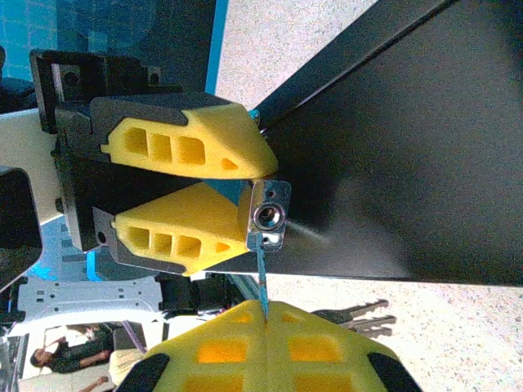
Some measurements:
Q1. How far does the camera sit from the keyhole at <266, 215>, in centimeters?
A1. Somewhere near 12.4 centimeters.

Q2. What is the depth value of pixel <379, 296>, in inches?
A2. It's 12.4 inches away.

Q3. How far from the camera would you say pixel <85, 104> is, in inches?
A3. Depth: 5.4 inches.

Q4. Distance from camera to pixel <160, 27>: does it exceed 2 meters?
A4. No.

